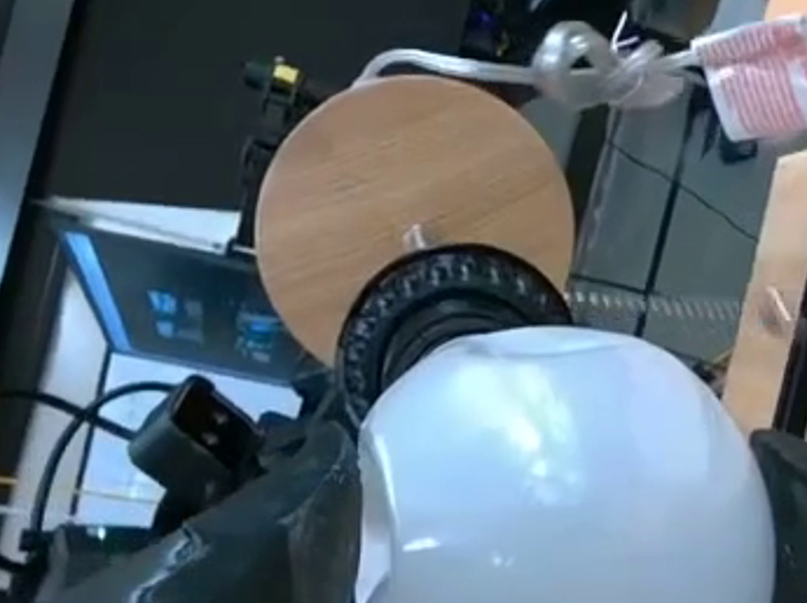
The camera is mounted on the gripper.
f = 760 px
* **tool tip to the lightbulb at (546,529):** 1.6 centimeters.
